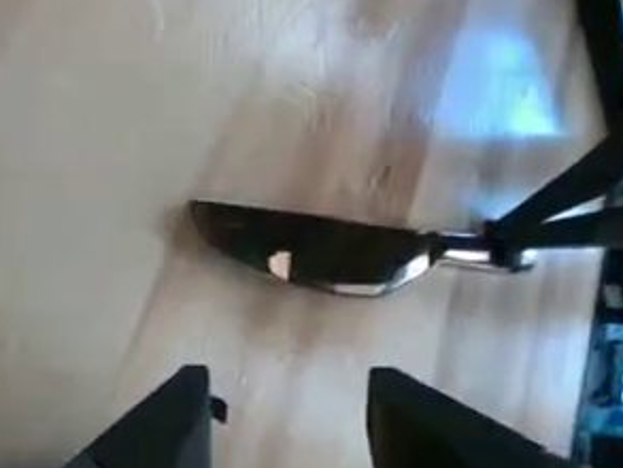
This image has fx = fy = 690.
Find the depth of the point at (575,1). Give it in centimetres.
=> Roughly 35.2 centimetres from the viewpoint.
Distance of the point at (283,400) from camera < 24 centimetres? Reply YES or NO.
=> YES.
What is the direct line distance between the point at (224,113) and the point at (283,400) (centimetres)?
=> Roughly 6.3 centimetres.
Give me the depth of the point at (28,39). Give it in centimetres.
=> The depth is 9.6 centimetres.
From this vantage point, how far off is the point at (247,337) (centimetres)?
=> Close to 14.0 centimetres.
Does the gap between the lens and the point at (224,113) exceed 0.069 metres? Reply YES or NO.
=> YES.
